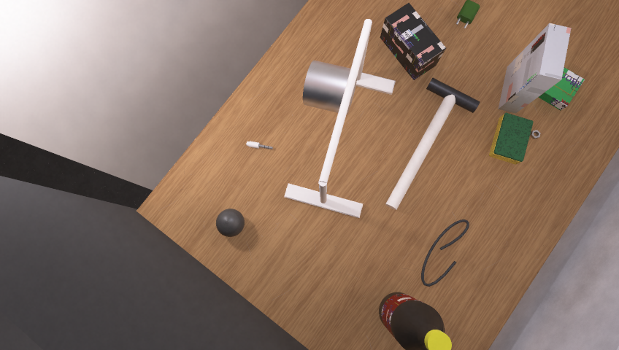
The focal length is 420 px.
Let me check the distance from the spot at pixel (526, 119) to the box at (535, 68).
A: 58 mm
B: 213 mm
C: 90 mm
D: 138 mm
-> D: 138 mm
In this image, which is closer: the hammer at (431, 135) or the mug at (325, 86)?
A: the hammer
B: the mug
-> B: the mug
What's the camera depth reading for the box at (535, 68)?
A: 323 mm
B: 742 mm
C: 490 mm
-> B: 742 mm
i need the depth for the spot at pixel (526, 119)
A: 850 mm
B: 1780 mm
C: 1230 mm
-> A: 850 mm
